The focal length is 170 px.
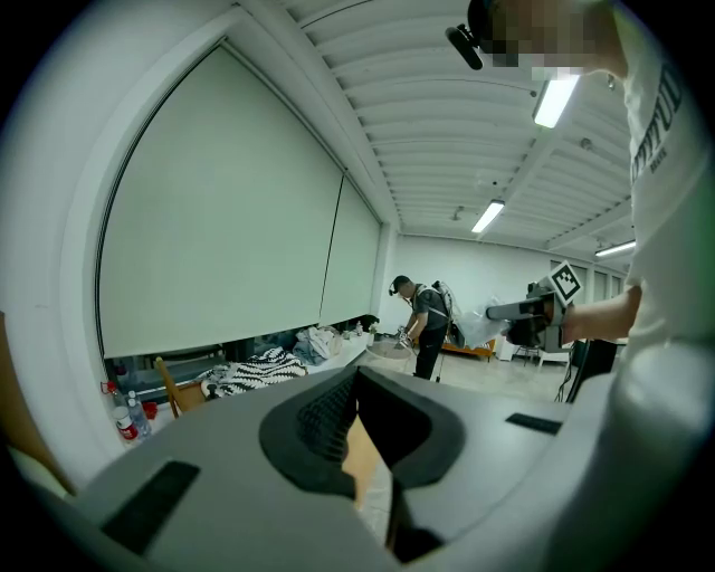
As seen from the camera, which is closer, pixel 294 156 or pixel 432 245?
pixel 294 156

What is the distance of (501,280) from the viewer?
3363mm

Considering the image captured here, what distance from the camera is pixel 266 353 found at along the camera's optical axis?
2.984ft

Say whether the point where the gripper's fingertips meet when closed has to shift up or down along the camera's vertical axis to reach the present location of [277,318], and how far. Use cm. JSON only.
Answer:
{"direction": "down", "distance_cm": 22.4}

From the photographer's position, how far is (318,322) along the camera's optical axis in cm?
186.9

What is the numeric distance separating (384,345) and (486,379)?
77.06 inches

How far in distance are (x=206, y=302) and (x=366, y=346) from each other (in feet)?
5.927

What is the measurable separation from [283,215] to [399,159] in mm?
1744

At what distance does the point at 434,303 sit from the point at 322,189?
5.478ft

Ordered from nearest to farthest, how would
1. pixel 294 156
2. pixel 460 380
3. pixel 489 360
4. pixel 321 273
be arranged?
pixel 294 156 → pixel 321 273 → pixel 460 380 → pixel 489 360

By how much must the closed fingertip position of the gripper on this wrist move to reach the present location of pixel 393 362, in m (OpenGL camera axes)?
(0.442, -0.891, -1.819)

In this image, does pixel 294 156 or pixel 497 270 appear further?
pixel 497 270

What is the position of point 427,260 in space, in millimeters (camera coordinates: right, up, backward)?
(1725, 596, -3940)

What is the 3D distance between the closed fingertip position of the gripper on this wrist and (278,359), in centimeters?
95.8

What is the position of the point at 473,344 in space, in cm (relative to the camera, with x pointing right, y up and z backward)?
(22.6, -11.6, -28.2)

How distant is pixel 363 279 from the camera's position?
116.75 inches

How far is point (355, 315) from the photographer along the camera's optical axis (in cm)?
284.5

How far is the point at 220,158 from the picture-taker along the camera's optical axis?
0.667m

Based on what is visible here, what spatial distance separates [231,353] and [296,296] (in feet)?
2.463

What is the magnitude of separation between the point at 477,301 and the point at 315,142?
426.5cm

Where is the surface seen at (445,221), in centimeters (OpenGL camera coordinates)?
(202.1, 145.4, -348.4)

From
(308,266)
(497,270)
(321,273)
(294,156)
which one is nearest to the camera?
(294,156)

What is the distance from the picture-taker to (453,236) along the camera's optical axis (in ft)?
12.259

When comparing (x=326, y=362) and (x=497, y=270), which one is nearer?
(x=326, y=362)

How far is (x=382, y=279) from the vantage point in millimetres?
3430

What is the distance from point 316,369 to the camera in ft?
5.048

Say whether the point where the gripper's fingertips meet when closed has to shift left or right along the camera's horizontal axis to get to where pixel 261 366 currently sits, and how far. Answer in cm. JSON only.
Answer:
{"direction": "left", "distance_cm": 53.3}
